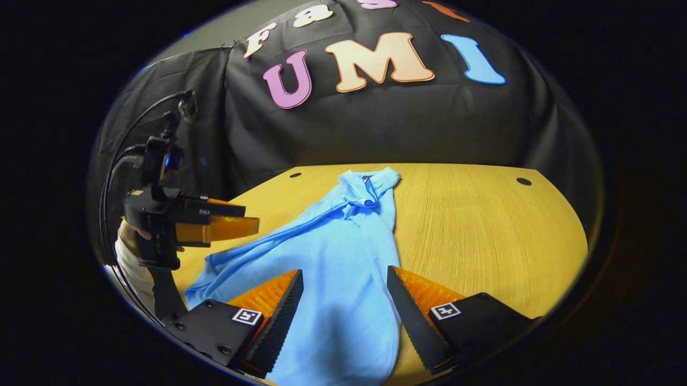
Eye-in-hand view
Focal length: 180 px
When the point at <308, 194> and the point at <284, 141> are compared by camera distance, the farther is the point at <284, 141>.
Between the point at <462, 133> and the point at <441, 153>, the more distant from the lens is the point at <441, 153>.
The point at <238, 243> sits 31.5 centimetres from the camera.
The real-world distance between the point at <441, 153> and the point at <379, 140> is approximately 23.7 centimetres.
The point at <435, 132> is at a depth of 48.3 centimetres.
Straight-line distance, the point at <238, 243> to the point at <462, 133>: 74.1 centimetres.
